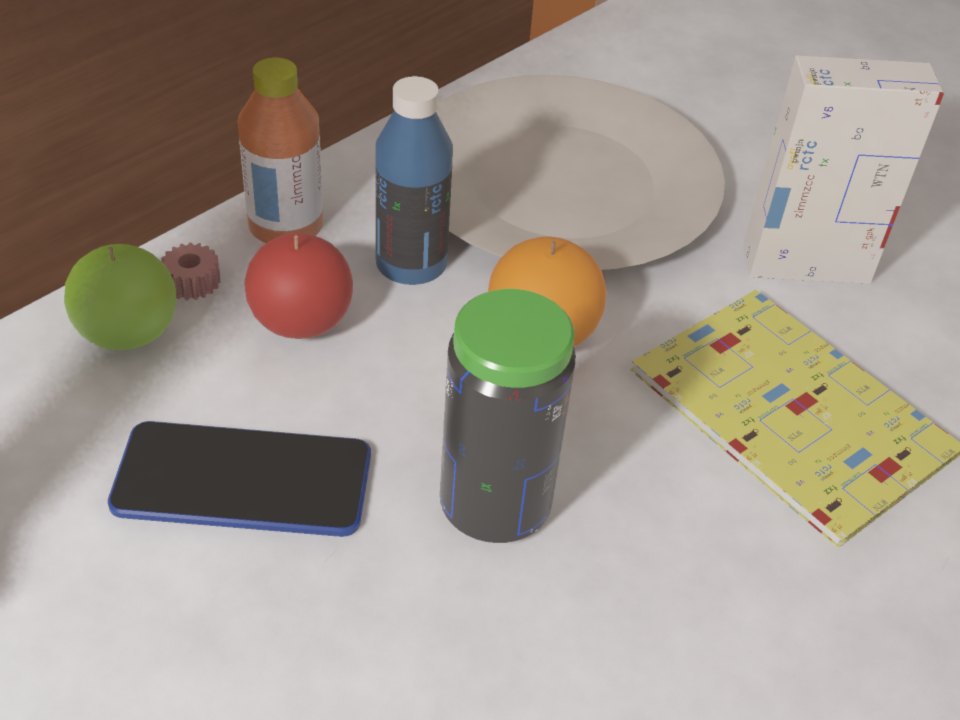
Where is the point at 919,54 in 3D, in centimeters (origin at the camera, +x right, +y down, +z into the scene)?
(42.1, -29.3, 117.1)

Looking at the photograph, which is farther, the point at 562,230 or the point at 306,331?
the point at 562,230

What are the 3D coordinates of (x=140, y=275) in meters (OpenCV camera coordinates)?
(-0.222, -0.055, 0.801)

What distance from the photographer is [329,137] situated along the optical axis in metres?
1.574

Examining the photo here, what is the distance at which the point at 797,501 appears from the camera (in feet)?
2.523

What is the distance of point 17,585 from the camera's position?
704mm

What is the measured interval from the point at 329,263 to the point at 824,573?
37.4 centimetres

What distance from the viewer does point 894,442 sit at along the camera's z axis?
2.653 ft

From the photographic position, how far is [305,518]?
73.9cm

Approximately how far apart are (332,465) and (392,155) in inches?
8.48

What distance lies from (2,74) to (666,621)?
33.16 inches

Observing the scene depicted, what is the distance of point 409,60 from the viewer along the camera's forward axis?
1.610m

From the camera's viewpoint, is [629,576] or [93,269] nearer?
[629,576]

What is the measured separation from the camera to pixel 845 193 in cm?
87.1

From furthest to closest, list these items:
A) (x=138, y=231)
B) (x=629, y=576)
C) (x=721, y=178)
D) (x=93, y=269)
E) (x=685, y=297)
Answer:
(x=138, y=231)
(x=721, y=178)
(x=685, y=297)
(x=93, y=269)
(x=629, y=576)

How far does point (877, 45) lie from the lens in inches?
46.40
